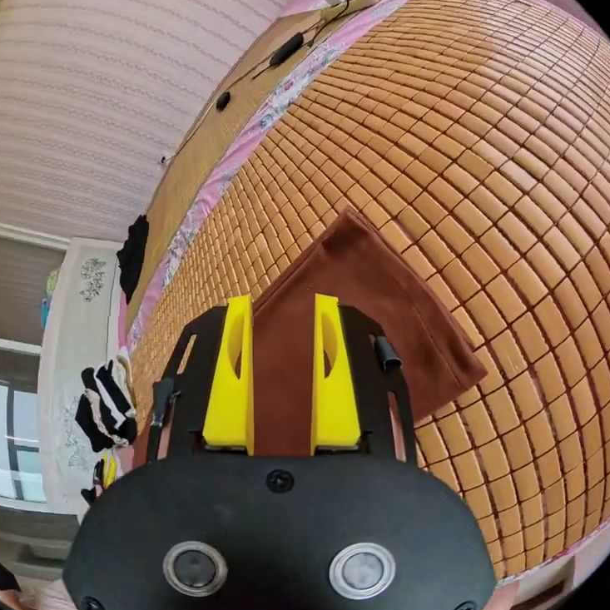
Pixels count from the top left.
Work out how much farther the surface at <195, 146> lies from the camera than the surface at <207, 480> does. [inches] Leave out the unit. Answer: 34.1
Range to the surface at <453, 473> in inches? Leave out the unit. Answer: 6.6
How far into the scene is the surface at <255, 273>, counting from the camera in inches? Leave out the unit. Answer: 16.4
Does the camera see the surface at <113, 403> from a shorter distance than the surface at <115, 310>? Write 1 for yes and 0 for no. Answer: 1
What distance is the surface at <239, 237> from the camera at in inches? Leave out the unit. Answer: 18.5
